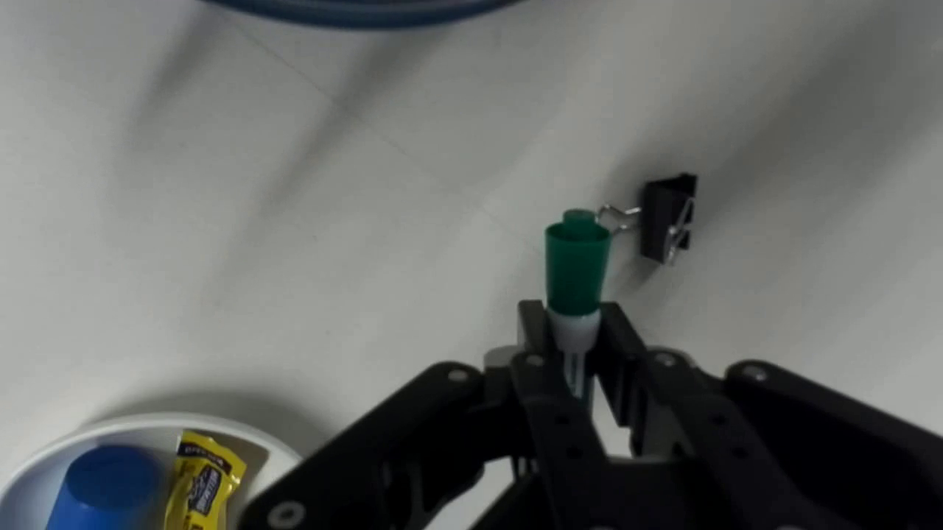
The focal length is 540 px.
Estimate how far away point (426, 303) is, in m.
0.216
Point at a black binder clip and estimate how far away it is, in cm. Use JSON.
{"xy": [663, 214], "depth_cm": 20.7}
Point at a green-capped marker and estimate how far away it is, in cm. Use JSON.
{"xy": [577, 238], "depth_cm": 15.1}
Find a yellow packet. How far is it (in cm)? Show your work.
Pixel: (208, 466)
Edge pixels: (173, 479), (233, 491)
Apparent span = sqrt((233 - 173)^2 + (491 - 479)^2) = 61 px
Actual span ≈ 2.3 cm
Depth = focal length * actual span / apparent span = 540 * 2.3 / 61 = 20.4 cm
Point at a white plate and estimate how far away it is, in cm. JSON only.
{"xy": [149, 431], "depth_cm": 20.5}
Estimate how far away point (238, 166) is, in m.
0.174
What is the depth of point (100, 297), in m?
0.184
